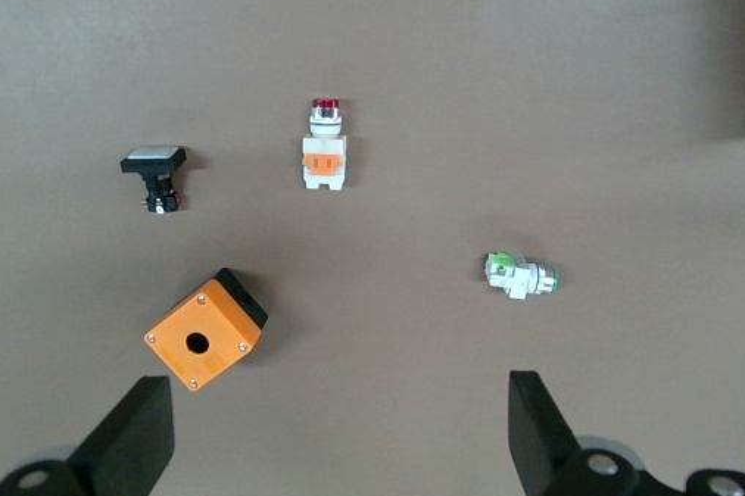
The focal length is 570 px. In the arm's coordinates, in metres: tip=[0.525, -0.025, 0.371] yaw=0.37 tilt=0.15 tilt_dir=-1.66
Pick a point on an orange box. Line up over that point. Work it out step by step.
Orange box: at (214, 327)
Going straight down, the gripper lands at: (396, 146)
Gap right in the picture ≈ -0.165 m
Gap up in the picture ≈ -0.153 m
Picture right, in the arm's axes = (cos(yaw), sin(yaw)) = (cos(0.37), sin(0.37)) = (0.932, 0.362)
Picture up, in the arm's axes = (-sin(yaw), cos(yaw)) = (-0.362, 0.932)
Move = gap right × picture right + gap up × picture up = -0.165 × (0.932, 0.362) + (-0.153) × (-0.362, 0.932) = (-0.098, -0.202) m
New position = tip + move = (0.525, -0.025) + (-0.098, -0.202) = (0.427, -0.227) m
Length of the move = √((-0.098)² + (-0.202)²) = 0.225 m
Lined up before moving (within 0.02 m)? 0.225 ≥ 0.02, so no
